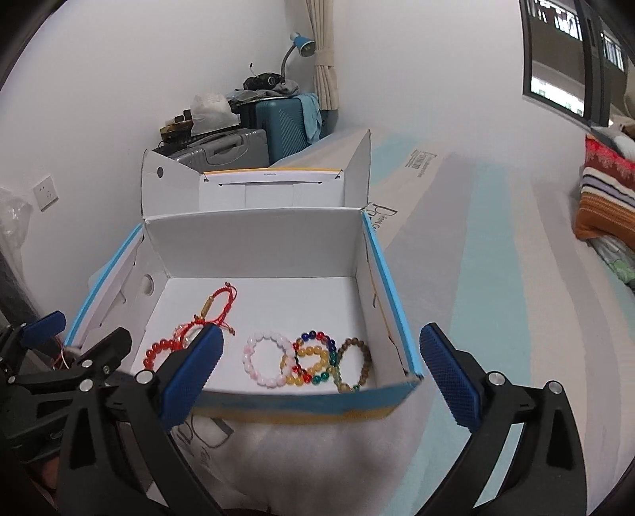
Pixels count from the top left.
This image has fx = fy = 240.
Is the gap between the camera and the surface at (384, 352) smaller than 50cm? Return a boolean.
true
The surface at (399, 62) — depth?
86.9cm, roughly.
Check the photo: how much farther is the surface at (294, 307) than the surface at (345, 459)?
15.4cm.
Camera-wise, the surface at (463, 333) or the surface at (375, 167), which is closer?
Going with the surface at (463, 333).
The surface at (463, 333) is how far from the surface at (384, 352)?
Close to 15.6cm.
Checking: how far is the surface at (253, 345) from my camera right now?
Maybe 28.5cm.
